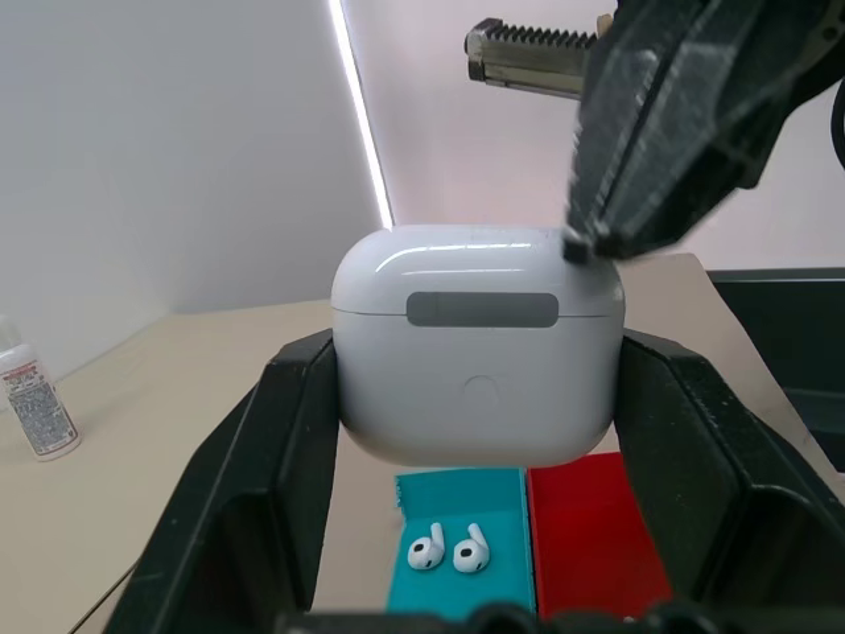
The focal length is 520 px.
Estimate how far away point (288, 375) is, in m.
0.077
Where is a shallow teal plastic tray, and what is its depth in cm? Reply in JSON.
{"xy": [464, 522], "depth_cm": 28.1}
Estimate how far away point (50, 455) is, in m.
0.453
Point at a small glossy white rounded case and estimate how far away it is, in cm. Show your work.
Location: (477, 342)
Endpoints: (336, 346), (619, 346)
Span in pixels = 619 − 336 = 283 px
Physical span ≈ 4.8 cm
Depth = focal length × physical span / span in pixels = 520 × 4.8 / 283 = 8.8 cm
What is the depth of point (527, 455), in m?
0.089
